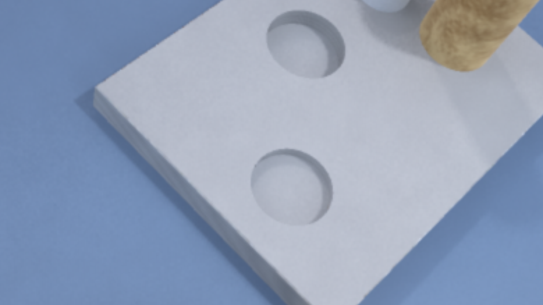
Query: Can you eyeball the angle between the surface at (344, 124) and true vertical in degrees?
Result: roughly 90°
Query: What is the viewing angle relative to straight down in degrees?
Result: roughly 32°
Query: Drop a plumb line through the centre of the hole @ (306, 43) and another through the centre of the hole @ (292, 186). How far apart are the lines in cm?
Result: roughly 5.7 centimeters
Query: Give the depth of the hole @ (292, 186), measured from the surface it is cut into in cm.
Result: roughly 0.4 centimeters
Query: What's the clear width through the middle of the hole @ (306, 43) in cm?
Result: roughly 2.9 centimeters
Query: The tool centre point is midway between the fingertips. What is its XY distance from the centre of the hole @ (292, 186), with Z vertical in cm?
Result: roughly 10.3 centimeters
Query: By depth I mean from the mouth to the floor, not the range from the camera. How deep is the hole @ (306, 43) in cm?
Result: roughly 0.8 centimeters
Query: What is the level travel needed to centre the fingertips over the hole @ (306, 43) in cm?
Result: roughly 16.0 centimeters
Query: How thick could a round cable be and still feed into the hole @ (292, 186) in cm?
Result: roughly 2.7 centimeters
